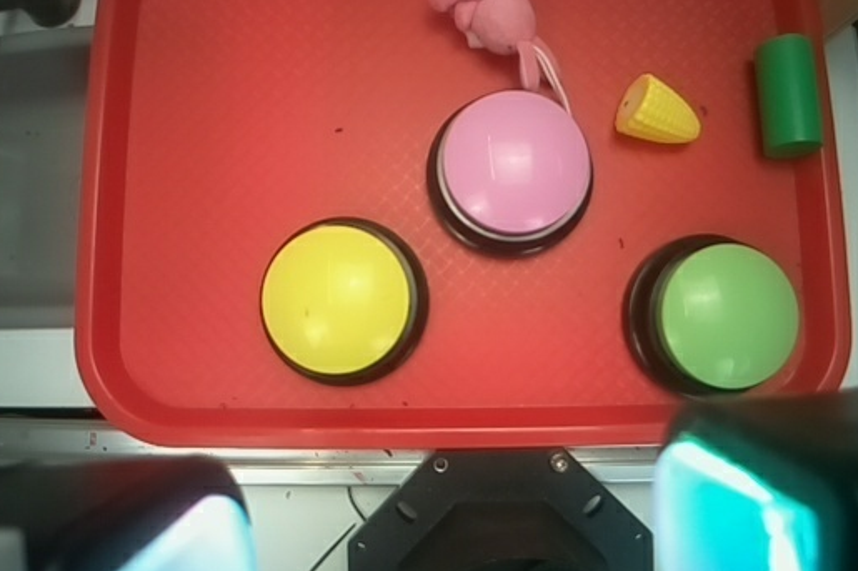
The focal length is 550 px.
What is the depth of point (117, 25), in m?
0.30
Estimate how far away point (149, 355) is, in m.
0.29
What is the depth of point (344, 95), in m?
0.30
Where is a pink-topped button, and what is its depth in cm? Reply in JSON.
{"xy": [513, 170], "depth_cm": 25.8}
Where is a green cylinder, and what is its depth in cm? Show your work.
Location: (788, 97)
Edges: (782, 36), (794, 157)
Span in pixels = sqrt((794 - 782)^2 + (157 - 36)^2) = 122 px
Real span: about 6.5 cm
Depth = focal length * real span / span in pixels = 550 * 6.5 / 122 = 29.3 cm
